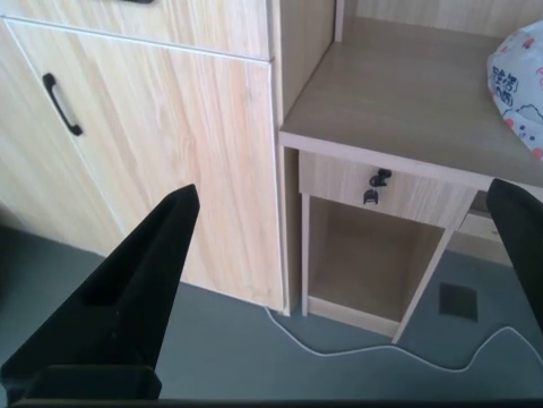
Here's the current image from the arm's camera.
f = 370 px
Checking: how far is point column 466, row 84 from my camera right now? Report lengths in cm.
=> approx. 61.4cm
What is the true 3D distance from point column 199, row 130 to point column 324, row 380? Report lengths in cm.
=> approx. 69.1cm
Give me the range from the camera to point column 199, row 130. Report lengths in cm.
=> approx. 61.3cm
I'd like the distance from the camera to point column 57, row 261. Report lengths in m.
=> approx. 1.195m
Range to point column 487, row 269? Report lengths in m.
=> approx. 1.071m
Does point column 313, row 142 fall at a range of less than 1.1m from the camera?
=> yes
